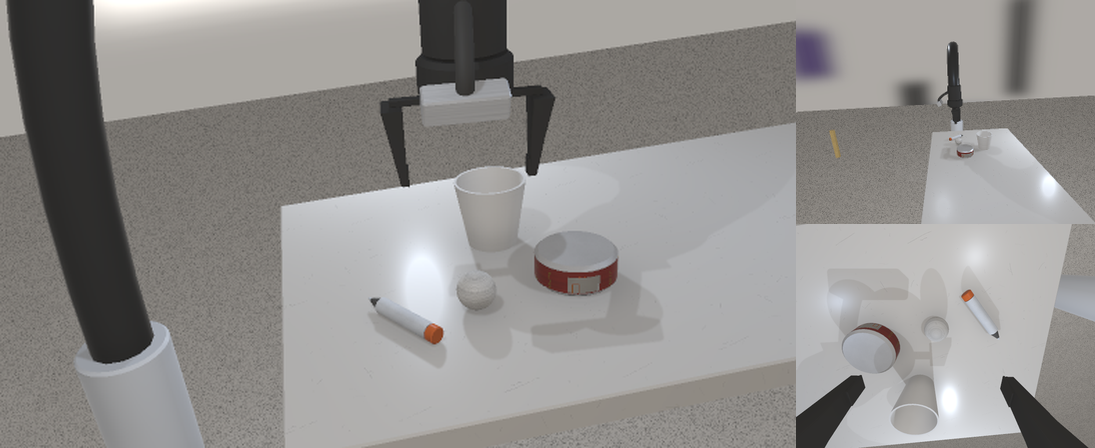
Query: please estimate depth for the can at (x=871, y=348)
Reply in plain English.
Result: 22.1 cm from the camera.
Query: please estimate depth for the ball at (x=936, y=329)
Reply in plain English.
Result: 20.6 cm from the camera.
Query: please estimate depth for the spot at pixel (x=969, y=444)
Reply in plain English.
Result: 194.6 cm from the camera.
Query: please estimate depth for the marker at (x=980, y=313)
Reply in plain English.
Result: 21.8 cm from the camera.
